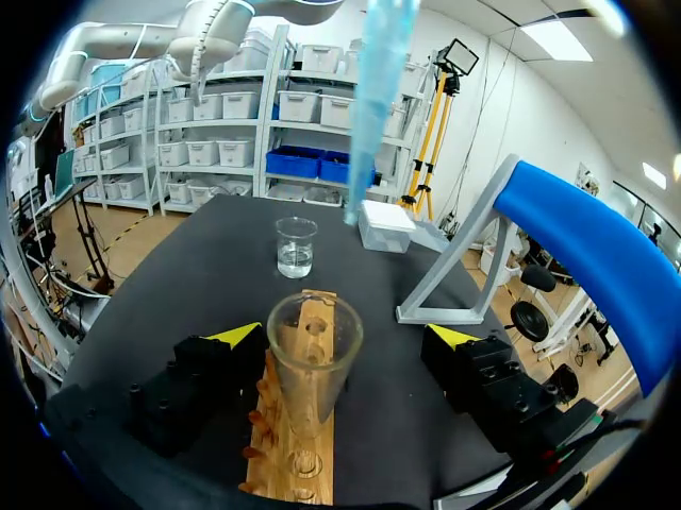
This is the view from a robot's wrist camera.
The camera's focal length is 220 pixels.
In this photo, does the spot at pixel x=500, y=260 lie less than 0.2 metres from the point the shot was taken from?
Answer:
no
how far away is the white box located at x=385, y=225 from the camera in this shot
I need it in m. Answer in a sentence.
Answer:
From the viewpoint of this photo, the white box located at x=385, y=225 is 0.451 metres away.
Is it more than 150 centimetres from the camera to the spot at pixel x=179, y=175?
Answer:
yes
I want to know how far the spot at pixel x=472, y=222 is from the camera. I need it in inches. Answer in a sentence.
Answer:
The depth of the spot at pixel x=472, y=222 is 9.2 inches.
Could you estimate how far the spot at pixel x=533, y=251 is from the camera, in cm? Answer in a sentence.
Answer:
The spot at pixel x=533, y=251 sits 221.2 centimetres from the camera.
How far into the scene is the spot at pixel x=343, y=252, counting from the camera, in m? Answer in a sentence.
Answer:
Looking through the camera, the spot at pixel x=343, y=252 is about 0.455 metres away.
